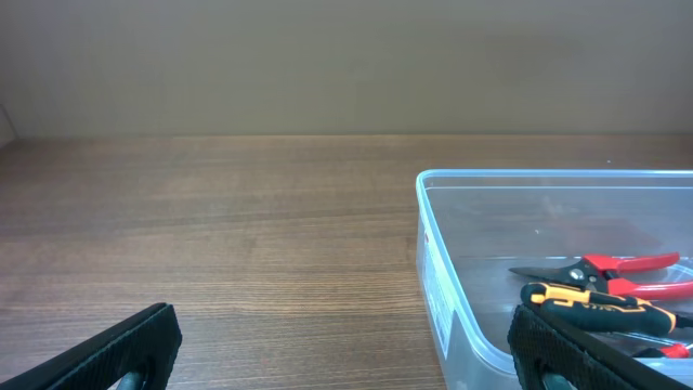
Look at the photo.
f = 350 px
- pixel column 613, row 98 camera range: 60.9 cm
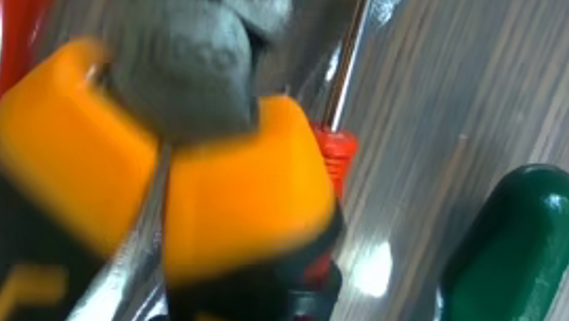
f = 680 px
- pixel column 406, row 179 camera range: 13.8 cm
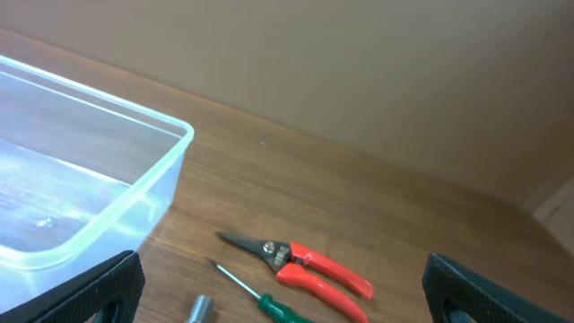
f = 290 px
- pixel column 199, row 252 camera range: 28.8 cm
